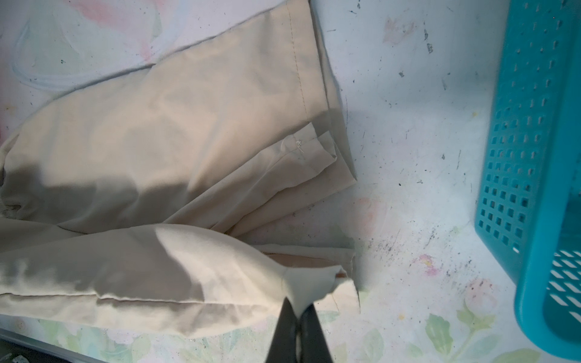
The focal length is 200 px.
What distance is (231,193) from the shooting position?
0.235m

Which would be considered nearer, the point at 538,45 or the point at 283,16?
the point at 538,45

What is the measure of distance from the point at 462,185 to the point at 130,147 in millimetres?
399

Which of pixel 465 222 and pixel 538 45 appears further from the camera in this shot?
pixel 465 222

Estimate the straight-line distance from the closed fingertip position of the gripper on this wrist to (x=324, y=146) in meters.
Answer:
0.152

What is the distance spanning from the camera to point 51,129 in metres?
0.283

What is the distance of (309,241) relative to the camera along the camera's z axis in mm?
252

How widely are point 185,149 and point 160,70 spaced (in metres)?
0.091

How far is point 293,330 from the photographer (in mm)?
73

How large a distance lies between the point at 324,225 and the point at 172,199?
0.200m

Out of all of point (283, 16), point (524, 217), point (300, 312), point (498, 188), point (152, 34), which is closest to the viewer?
point (300, 312)

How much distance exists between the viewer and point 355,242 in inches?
9.62

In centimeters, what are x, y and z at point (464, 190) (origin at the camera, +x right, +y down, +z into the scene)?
(18.0, 0.1, 21.8)

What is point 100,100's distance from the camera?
0.265 meters

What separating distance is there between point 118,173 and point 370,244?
340 millimetres

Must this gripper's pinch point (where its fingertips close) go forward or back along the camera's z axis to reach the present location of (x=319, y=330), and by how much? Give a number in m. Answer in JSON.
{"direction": "back", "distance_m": 0.022}

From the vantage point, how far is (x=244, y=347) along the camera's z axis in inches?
11.52

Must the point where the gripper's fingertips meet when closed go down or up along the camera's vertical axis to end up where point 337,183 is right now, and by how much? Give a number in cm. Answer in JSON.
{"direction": "up", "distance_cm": 5.5}

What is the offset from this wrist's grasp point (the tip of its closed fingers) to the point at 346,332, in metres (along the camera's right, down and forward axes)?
(0.066, 0.123, 0.170)

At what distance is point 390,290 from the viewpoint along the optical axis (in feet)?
0.811

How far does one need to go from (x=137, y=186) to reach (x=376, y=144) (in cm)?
30.9

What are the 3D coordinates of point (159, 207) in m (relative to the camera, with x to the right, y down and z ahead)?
(-0.181, 0.024, 0.273)

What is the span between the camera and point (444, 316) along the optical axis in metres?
0.242

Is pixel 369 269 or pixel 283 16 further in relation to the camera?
pixel 369 269

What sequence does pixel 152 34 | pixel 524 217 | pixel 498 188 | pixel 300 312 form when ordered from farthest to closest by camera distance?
pixel 152 34, pixel 498 188, pixel 524 217, pixel 300 312

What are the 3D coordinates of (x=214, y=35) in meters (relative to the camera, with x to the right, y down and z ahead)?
(-0.091, -0.162, 0.232)

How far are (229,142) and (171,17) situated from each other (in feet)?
0.486
